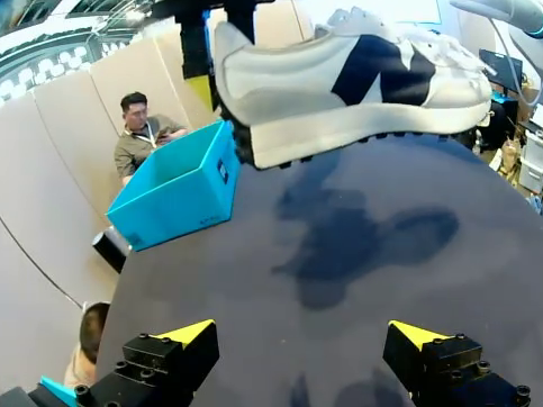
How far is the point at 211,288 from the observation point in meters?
0.387

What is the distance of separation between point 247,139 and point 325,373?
0.263 meters

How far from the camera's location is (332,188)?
0.500 metres

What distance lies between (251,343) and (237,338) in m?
0.023

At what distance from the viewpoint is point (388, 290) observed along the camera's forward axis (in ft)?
0.914

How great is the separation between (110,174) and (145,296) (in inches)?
82.51

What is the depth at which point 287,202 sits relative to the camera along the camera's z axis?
1.670 feet

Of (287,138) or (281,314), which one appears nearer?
(287,138)

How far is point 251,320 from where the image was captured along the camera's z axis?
31.4 centimetres

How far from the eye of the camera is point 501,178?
35.0cm

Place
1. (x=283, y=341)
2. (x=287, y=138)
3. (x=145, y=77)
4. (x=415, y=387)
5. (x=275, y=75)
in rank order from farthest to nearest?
(x=145, y=77)
(x=283, y=341)
(x=287, y=138)
(x=275, y=75)
(x=415, y=387)

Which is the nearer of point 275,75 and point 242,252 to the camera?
point 275,75

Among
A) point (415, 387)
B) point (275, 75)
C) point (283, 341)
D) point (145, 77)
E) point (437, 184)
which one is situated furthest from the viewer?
point (145, 77)

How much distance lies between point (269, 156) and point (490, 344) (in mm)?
332

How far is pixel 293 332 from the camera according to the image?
0.280 metres

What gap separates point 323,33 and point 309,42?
0.054 feet

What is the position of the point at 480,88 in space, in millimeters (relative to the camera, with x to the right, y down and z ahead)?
(188, -121, 139)

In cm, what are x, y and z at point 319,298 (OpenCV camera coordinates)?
(6.6, 13.2, 30.8)

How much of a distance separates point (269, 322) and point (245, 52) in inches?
12.44

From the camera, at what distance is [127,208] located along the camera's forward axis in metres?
0.484

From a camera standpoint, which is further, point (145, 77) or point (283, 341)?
point (145, 77)

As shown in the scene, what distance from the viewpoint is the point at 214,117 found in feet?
8.164

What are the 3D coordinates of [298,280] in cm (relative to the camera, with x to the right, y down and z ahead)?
(4.0, 11.6, 34.4)
